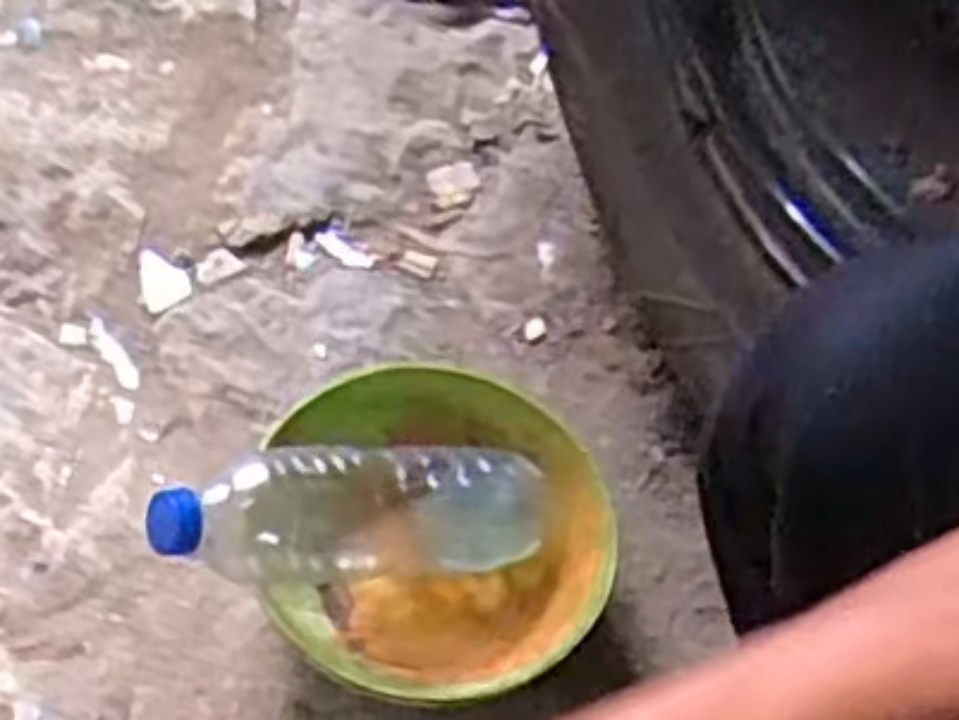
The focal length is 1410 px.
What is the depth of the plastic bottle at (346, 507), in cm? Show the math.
Edge pixels: (143, 517), (547, 514)
Real size ~ 20.7 cm
Size in pixels = sqrt((547 - 143)**2 + (517 - 514)**2) = 404 px
Distance from the camera = focal length * real size / size in pixels = 1410 * 20.7 / 404 = 72.2 cm
